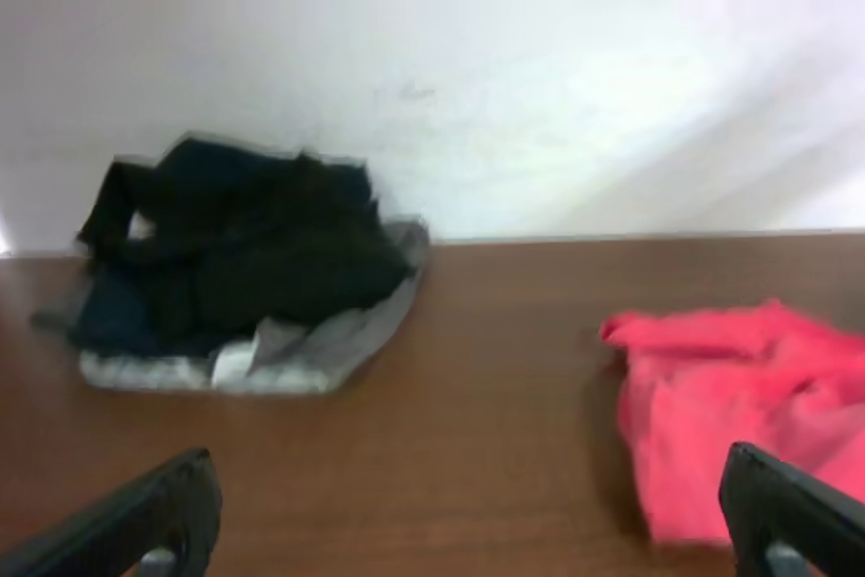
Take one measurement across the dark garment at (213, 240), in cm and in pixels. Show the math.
Physical size ~ 25.4 cm
Opposite edges: (94, 269), (374, 202)
Size in the image = sqrt((374 - 94)**2 + (269 - 202)**2) = 288 px
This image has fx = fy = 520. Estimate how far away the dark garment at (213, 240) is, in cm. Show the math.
Distance = focal length * physical size / size in the image = 520 * 25.4 / 288 = 45.9 cm
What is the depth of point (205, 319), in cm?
38.5
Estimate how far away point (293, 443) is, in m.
0.345
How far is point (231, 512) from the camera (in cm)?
29.7
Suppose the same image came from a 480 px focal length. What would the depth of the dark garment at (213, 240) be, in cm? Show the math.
Distance = focal length * physical size / size in the image = 480 * 25.4 / 288 = 42.3 cm
